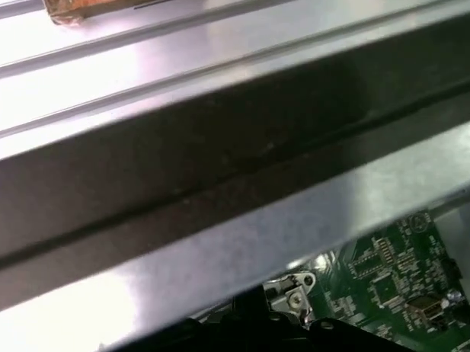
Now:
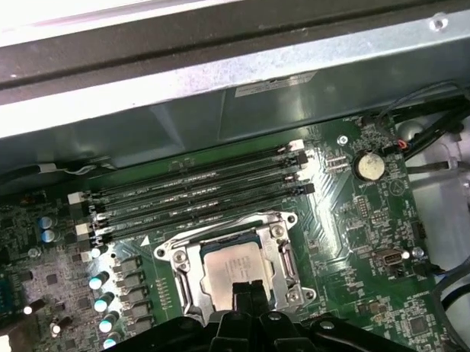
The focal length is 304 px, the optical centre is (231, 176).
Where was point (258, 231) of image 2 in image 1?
[274, 303]
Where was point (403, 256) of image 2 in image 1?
[442, 305]
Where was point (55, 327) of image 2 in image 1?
out of view
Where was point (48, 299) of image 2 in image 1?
out of view
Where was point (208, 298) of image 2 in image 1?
out of view
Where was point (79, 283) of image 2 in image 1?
out of view
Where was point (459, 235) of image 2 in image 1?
out of view
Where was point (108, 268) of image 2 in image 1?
out of view
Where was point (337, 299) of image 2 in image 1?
out of view
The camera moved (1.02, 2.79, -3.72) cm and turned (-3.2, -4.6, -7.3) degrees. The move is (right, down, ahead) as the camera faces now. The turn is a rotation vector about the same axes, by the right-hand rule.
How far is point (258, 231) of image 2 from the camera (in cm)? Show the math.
Match in image 1: (274, 303)
Lens distortion: small
Corrected for the turn = (274, 303) rotated by (3.2, 4.6, 7.3) degrees = (283, 291)
Shift in y = 291 - 231 = 60 px
Pixels from centre = 291 - 176 = 115 px
Depth = (focal length × move down - pixels from centre × move ahead) / shift = (304 × 2.79 - 115 × (-3.72)) / 60 = (848.16 - (-427.8)) / 60 = 1275.96 / 60 = 21.3 cm
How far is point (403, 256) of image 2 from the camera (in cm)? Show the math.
Match in image 1: (442, 305)
Lens distortion: small
Corrected for the turn = (442, 305) rotated by (3.2, 4.6, 7.3) degrees = (456, 320)
Shift in y = 320 - 256 = 64 px
Pixels from centre = 320 - 176 = 144 px
Depth = (focal length × move down - pixels from centre × move ahead) / shift = (304 × 2.79 - 144 × (-3.72)) / 64 = (848.16 - (-535.68)) / 64 = 1383.84 / 64 = 21.6 cm
